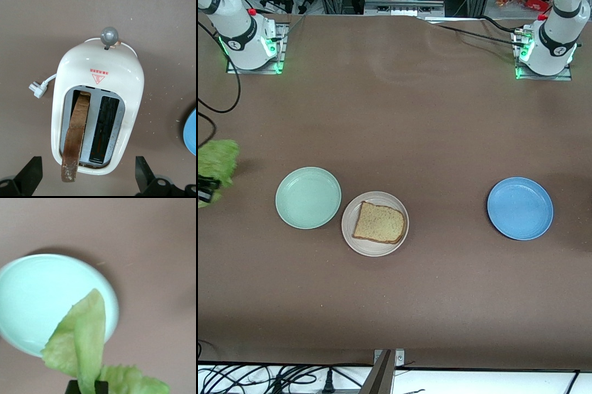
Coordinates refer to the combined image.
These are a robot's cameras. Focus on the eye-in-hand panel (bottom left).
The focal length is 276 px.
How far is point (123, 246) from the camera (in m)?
0.40
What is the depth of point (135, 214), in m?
0.38
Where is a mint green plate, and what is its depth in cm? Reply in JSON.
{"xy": [30, 304], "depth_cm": 45.4}
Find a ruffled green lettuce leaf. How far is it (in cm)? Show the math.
Position in the image: (81, 338)
Opposite edges: (44, 345), (103, 351)
Size in the image = √((103 − 44)² + (351 − 345)²) = 59 px
Physical size ≈ 3.4 cm
Distance from the camera = focal length × physical size / size in the image = 276 × 3.4 / 59 = 15.9 cm
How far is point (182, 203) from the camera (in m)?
0.37
